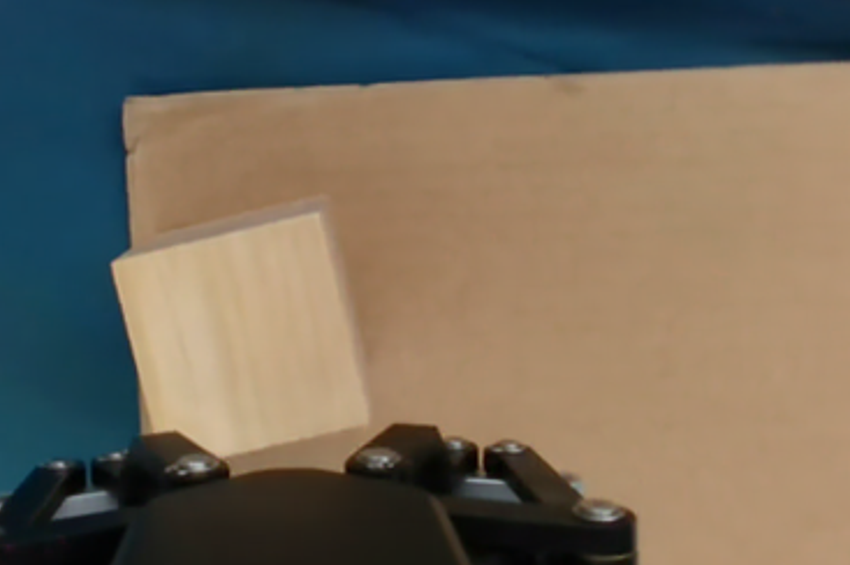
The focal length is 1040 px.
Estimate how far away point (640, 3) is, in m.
0.332
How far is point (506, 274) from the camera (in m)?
0.339
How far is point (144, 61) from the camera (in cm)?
34.3
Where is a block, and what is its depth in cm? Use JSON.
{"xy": [242, 327], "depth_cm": 28.6}
